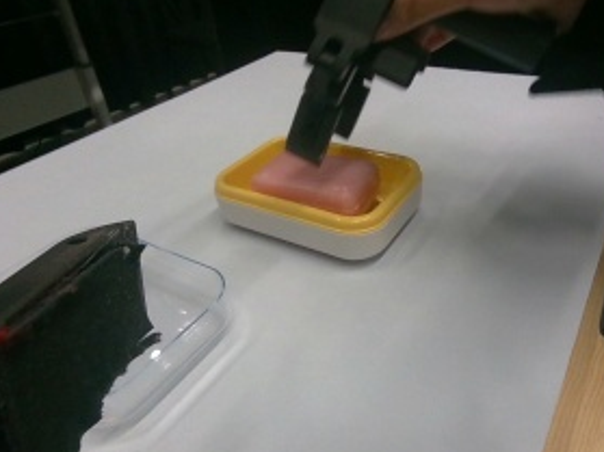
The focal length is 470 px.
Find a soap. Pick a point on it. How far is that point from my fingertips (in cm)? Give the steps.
Where the fingertips would meet: at (369, 256), depth ≈ 11.4 cm
Soap: at (325, 184), depth ≈ 30.1 cm
Forward = object depth - fingertip depth = 30.1 - 11.4 = 18.7 cm
Right of the fingertips ≈ -1.2 cm
Down from the fingertips ≈ -3.3 cm
Straight-line distance = √(forward² + right² + down²) = √(18.7² + (-1.2)² + (-3.3)²) = 19.0 cm
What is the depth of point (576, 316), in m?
0.25
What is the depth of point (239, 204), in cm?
31.5
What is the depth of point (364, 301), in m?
0.27
